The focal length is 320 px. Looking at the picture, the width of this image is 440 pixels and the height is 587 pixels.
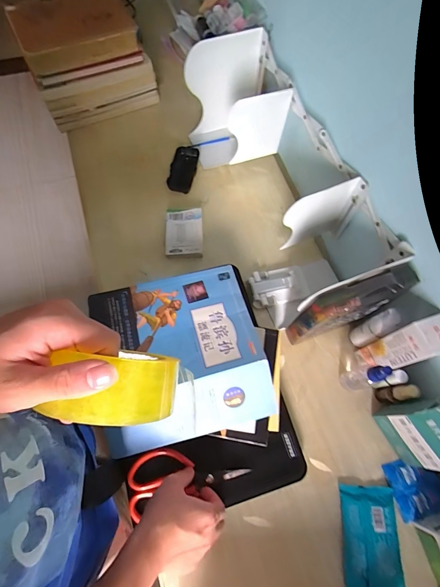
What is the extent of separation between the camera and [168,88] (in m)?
0.77

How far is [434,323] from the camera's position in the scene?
39.7 cm

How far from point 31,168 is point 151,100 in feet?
3.78

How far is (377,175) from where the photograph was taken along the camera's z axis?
1.95 meters

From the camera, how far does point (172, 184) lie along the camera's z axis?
645mm

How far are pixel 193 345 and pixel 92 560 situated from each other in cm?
24.7

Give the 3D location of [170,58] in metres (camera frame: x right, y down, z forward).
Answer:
(-0.123, -0.588, 0.799)

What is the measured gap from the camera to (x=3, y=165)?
1.56 m

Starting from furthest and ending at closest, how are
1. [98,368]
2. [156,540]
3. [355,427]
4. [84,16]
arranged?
[84,16], [355,427], [156,540], [98,368]

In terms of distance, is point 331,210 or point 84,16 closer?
point 331,210

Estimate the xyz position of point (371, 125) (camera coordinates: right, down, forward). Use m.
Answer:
(0.873, -0.971, 1.841)

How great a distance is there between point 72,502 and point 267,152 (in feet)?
2.12

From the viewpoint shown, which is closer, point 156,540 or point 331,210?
point 156,540

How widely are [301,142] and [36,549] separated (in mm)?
689

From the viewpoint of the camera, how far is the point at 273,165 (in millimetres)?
693

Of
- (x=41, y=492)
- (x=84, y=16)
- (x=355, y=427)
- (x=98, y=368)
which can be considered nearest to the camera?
(x=98, y=368)

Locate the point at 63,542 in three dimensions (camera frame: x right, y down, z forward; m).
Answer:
(-0.124, 0.197, 0.252)

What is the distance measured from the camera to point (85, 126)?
708 mm

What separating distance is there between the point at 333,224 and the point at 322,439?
0.36 m

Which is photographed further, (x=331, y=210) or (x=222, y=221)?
(x=222, y=221)

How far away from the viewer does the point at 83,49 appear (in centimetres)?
60.4

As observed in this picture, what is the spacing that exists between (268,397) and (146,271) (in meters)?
0.32

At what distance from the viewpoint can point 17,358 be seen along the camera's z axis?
19.5 cm
